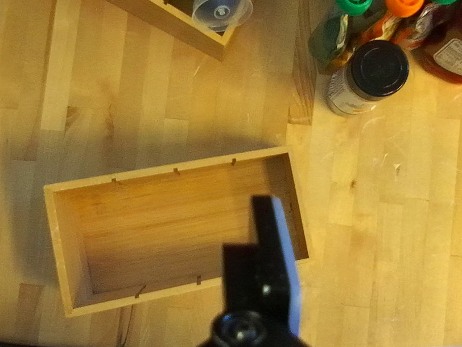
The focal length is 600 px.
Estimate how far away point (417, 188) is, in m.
0.68
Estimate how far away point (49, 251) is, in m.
0.68
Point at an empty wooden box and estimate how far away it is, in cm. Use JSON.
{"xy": [168, 229], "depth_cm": 67.0}
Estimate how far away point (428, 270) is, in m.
0.67
